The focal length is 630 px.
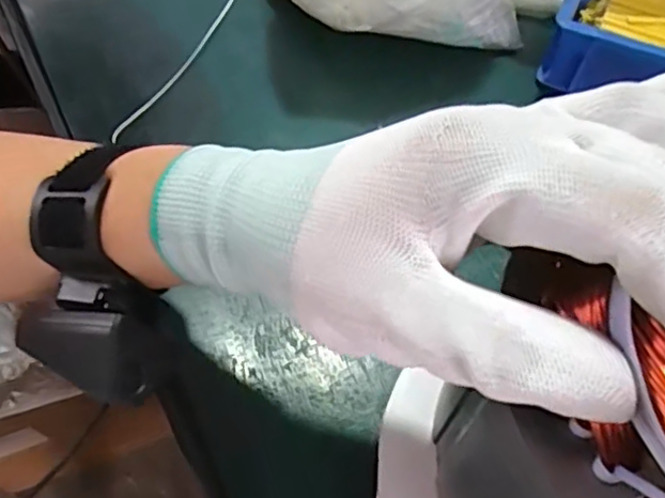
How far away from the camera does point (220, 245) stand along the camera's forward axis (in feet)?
0.682

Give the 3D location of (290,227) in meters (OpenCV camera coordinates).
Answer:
(-0.012, -0.006, 0.182)

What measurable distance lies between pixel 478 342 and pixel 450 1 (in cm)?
31.9

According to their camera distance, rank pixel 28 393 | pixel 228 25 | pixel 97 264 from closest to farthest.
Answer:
pixel 97 264 < pixel 228 25 < pixel 28 393

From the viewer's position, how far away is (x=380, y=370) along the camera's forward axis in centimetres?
33.4

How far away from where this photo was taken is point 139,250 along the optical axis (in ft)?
0.801

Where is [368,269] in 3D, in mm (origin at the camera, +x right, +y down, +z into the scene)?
(9, 5, 168)

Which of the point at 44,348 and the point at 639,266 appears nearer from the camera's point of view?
the point at 639,266

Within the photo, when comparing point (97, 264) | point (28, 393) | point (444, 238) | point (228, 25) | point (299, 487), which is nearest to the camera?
point (444, 238)

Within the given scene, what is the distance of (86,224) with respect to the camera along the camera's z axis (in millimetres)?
232

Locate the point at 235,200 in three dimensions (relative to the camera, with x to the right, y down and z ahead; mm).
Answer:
(-32, -16, 203)

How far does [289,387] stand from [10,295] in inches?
5.62

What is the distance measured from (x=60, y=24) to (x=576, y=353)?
44.9 cm

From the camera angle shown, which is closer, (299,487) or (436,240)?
(436,240)

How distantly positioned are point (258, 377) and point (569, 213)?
8.47 inches

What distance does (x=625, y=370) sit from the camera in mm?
149

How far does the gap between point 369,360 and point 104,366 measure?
147 mm

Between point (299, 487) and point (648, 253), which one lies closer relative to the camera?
point (648, 253)

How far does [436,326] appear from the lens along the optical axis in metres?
0.159

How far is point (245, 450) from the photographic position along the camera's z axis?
31.5 centimetres

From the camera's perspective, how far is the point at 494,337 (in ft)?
0.511

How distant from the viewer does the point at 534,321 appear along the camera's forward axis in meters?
0.157

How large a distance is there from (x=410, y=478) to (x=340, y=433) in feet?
0.132
